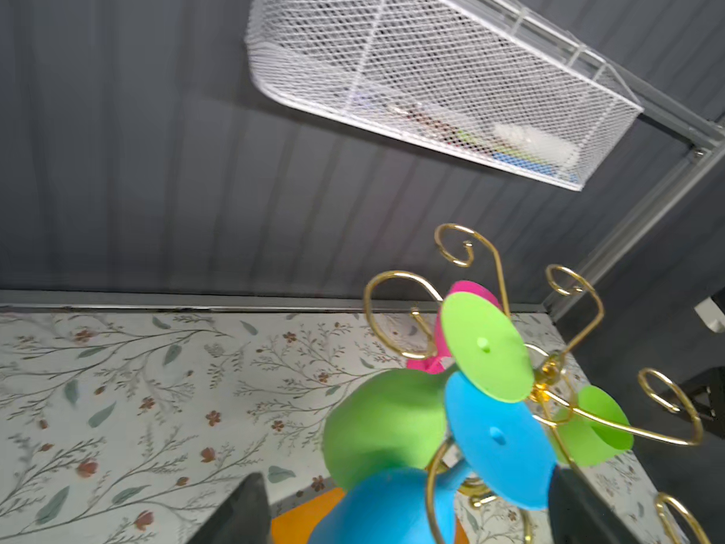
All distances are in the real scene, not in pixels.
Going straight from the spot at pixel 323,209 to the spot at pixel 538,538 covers 519 millimeters.
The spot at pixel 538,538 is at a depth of 524 millimeters.
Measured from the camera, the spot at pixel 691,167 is 668 millimeters away.
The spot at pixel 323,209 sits 562 millimeters from the camera.
